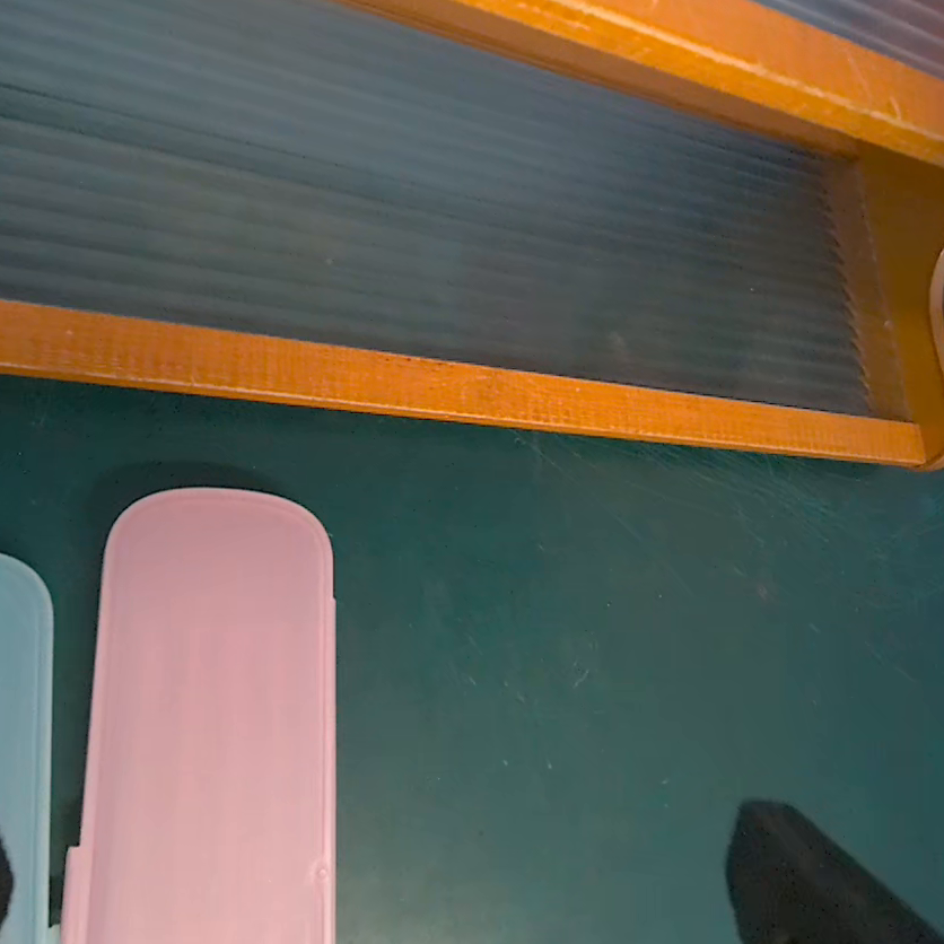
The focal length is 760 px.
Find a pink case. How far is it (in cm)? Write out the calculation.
Position in the image: (204, 858)
Edges: (88, 749), (334, 751)
Span in pixels = sqrt((334 - 88)**2 + (751 - 749)**2) = 246 px
Actual span ~ 7.2 cm
Distance from the camera = focal length * actual span / span in pixels = 760 * 7.2 / 246 = 22.2 cm
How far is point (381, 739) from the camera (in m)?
0.258
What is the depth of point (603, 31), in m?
0.162
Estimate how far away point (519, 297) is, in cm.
31.7
